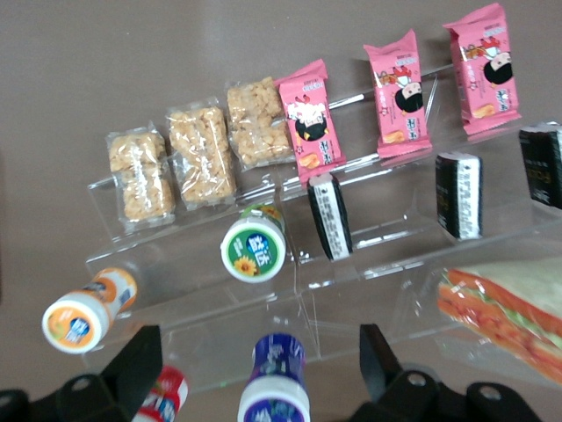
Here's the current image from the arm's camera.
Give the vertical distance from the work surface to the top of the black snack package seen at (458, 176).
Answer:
6 inches
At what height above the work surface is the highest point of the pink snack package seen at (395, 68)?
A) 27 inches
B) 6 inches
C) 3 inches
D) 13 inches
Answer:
C
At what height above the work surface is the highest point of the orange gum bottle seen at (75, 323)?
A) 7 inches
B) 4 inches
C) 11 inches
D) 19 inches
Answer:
A
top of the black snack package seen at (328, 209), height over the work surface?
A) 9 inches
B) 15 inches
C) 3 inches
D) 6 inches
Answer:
D
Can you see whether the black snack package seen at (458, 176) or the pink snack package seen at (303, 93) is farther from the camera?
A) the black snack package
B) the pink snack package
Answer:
B
